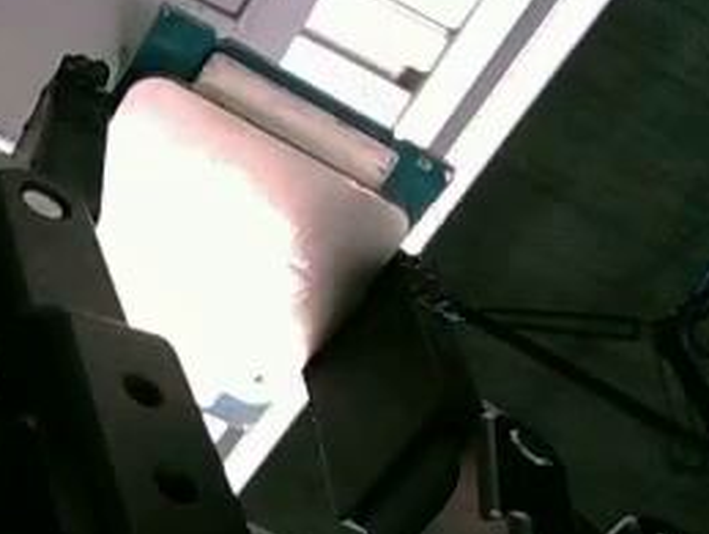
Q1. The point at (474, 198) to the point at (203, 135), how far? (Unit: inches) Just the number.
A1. 48.8

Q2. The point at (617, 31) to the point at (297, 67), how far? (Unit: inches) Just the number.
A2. 38.4

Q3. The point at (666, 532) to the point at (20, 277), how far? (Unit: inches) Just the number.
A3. 2.8

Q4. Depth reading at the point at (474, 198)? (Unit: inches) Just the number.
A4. 53.7

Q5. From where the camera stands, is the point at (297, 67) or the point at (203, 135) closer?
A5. point at (203, 135)

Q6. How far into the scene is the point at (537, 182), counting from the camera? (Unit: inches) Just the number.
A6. 53.7

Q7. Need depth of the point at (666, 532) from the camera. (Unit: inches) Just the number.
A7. 4.7

